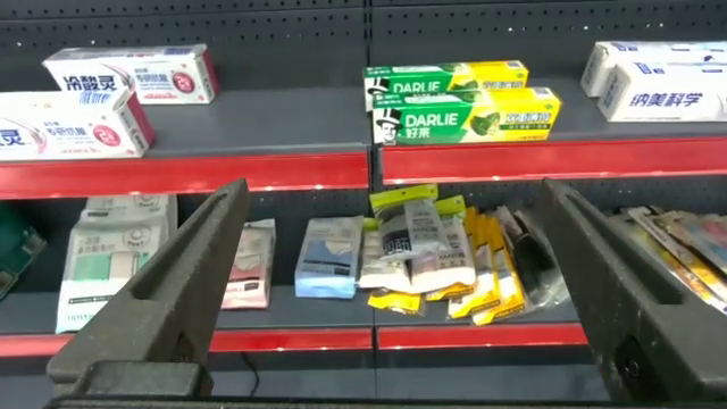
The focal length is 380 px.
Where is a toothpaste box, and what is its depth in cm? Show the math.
Pixel: (167, 73)
Edge pixels: (55, 78), (214, 73)
Size in the image = √((214 − 55)² + (78 − 73)²) = 159 px
Physical size ≈ 19.6 cm
Depth = focal length × physical size / size in the image = 380 × 19.6 / 159 = 46.8 cm
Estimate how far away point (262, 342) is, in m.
0.728
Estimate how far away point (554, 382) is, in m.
0.967
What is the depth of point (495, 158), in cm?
40.4
